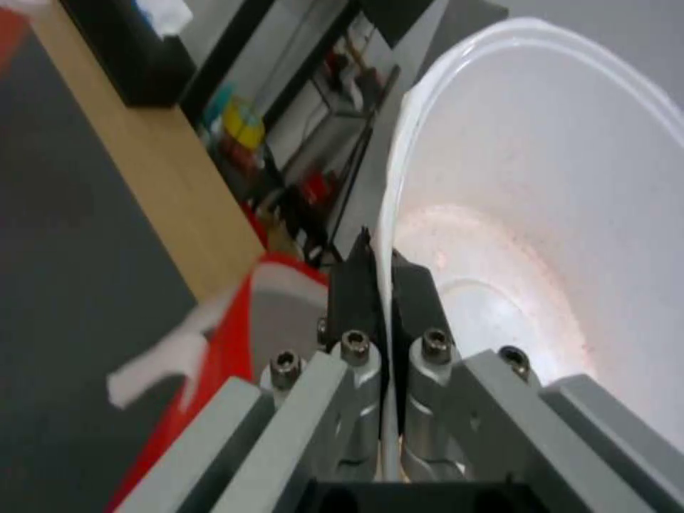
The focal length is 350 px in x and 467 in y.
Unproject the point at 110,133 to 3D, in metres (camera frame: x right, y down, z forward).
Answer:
(-0.387, -0.153, 0.569)

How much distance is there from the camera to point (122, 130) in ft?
1.944

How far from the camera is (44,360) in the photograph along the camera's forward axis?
36.2 cm

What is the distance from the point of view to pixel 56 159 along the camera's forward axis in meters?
0.473

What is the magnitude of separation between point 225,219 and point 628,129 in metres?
0.659

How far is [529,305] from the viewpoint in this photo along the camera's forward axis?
209 millimetres

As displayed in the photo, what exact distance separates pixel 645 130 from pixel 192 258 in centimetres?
58.8

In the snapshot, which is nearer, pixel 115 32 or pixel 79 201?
pixel 79 201

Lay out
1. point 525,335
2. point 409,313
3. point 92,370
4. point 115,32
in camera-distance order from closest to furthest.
point 409,313 → point 525,335 → point 92,370 → point 115,32

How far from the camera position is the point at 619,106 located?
0.558ft

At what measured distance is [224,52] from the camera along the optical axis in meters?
0.850

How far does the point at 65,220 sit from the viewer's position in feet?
1.460

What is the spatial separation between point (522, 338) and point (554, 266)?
41 mm

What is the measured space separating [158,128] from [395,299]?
0.704 metres

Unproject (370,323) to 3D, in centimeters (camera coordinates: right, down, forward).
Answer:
(0.8, 1.5, 10.0)

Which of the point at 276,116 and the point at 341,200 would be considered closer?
the point at 276,116

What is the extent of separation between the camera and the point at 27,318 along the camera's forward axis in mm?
367

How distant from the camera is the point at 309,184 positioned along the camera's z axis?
2.597 metres

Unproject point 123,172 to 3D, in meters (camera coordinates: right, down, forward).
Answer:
(-0.355, -0.101, 0.556)

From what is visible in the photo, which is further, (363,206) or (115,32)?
(363,206)

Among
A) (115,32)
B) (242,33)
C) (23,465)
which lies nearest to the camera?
(23,465)

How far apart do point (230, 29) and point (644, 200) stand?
2.835 ft

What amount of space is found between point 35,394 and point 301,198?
2.142 meters
